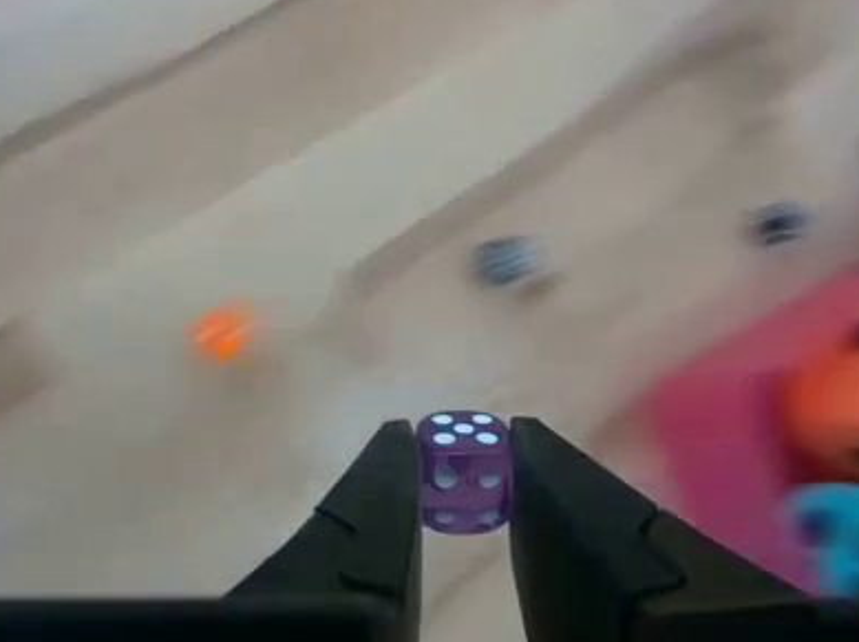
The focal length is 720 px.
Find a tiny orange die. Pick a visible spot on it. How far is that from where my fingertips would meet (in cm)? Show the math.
Where the fingertips would meet: at (467, 447), depth ≈ 11.0 cm
Tiny orange die: at (221, 332), depth ≈ 24.4 cm
Ahead = object depth - fingertip depth = 24.4 - 11.0 = 13.4 cm
Right of the fingertips ≈ -7.1 cm
Down from the fingertips ≈ -1.6 cm
Total distance = √(ahead² + right² + down²) = √(13.4² + (-7.1)² + (-1.6)²) = 15.2 cm
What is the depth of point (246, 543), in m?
0.242
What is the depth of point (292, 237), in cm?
25.4
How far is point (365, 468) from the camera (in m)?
0.086
